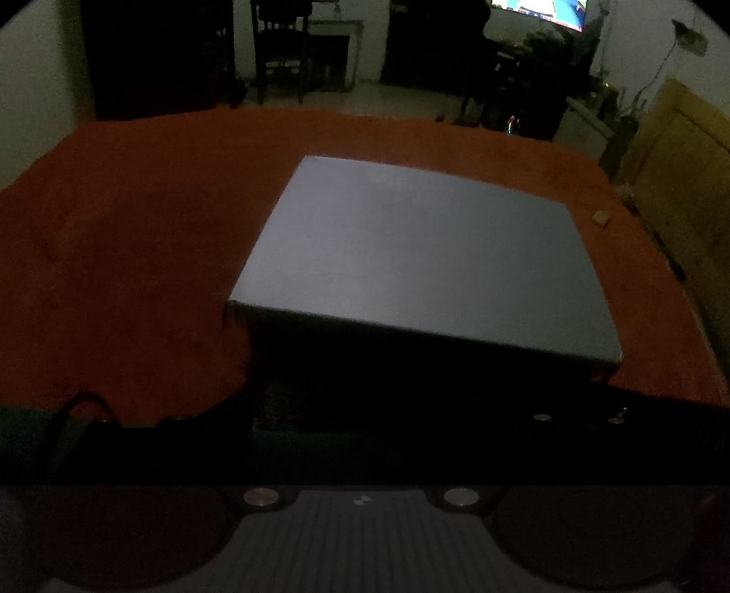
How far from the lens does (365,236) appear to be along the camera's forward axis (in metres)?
0.27

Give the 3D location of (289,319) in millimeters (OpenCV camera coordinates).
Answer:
(-47, -4, 220)

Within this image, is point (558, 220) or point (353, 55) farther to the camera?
point (353, 55)

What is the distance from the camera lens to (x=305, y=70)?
220.5 centimetres

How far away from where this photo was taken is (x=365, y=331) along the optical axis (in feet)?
0.73

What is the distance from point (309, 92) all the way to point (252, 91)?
1.591ft

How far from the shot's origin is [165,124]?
2.541ft

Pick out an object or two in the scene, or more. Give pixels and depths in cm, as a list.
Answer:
- orange cloth (128,255): 42.0 cm
- flat grey box (423,255): 25.9 cm

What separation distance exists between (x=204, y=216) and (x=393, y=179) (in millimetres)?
347

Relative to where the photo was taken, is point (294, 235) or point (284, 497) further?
point (294, 235)

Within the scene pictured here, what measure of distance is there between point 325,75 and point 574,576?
127.87 inches

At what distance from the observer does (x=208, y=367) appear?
1.038ft

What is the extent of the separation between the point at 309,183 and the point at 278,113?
28.75 inches

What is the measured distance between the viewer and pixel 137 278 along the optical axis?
0.39m

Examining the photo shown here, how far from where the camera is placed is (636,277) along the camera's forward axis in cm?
55.9

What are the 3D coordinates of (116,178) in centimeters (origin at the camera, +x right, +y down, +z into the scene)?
(-55.7, -33.5, 58.5)

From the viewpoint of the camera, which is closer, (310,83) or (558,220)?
(558,220)

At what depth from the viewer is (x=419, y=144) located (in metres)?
0.77
